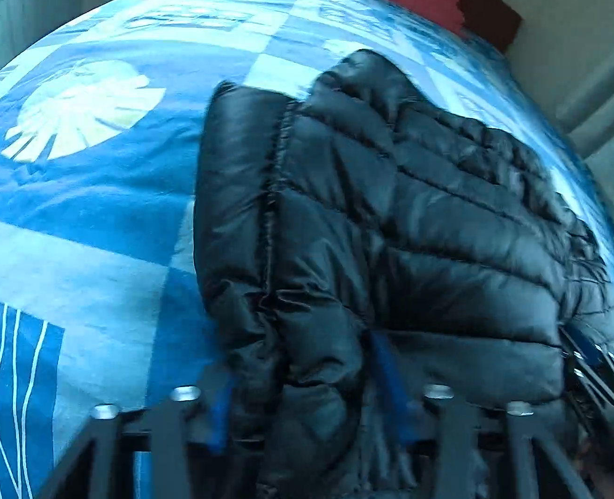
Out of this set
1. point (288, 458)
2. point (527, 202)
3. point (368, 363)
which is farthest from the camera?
point (527, 202)

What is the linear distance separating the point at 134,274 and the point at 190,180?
5.8 cm

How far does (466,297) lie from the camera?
131 mm

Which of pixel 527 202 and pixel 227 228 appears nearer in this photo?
pixel 227 228

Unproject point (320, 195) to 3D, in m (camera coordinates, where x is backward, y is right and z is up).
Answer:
(-0.125, 0.006, 0.024)

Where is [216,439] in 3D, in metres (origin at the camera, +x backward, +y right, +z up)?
(-0.058, -0.023, -0.048)

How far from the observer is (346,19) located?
1.333 feet

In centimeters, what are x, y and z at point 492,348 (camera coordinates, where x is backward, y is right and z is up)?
(-12.4, 10.0, -5.2)

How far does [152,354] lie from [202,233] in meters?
0.055

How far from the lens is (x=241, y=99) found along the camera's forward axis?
5.02 inches

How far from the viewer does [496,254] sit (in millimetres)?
147

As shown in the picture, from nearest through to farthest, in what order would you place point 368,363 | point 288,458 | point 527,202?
point 288,458, point 368,363, point 527,202

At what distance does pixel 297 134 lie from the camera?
129 millimetres

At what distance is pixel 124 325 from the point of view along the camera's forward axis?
0.101 metres

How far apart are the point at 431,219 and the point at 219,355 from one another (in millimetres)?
125

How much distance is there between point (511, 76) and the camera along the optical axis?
93.1cm

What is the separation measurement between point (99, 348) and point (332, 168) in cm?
13.3

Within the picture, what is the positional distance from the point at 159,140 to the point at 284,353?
139 millimetres

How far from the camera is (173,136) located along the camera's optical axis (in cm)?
15.1

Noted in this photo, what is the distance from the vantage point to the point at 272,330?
0.102m

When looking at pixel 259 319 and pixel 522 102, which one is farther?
pixel 522 102

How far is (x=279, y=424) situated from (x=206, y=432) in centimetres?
3.5

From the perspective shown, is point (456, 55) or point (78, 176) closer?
point (78, 176)
